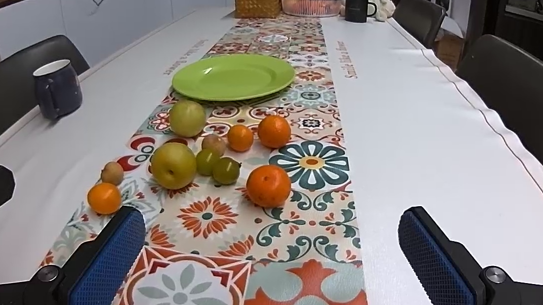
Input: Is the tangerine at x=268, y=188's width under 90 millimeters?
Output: Yep.
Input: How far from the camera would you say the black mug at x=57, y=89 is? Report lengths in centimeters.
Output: About 43.4 centimeters.
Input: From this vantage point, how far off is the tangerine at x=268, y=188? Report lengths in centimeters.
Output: 27.3 centimeters, roughly.
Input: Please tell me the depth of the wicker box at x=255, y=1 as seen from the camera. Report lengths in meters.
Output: Its depth is about 1.077 meters.
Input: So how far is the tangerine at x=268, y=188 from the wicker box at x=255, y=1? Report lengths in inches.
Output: Somewhere around 37.0 inches.
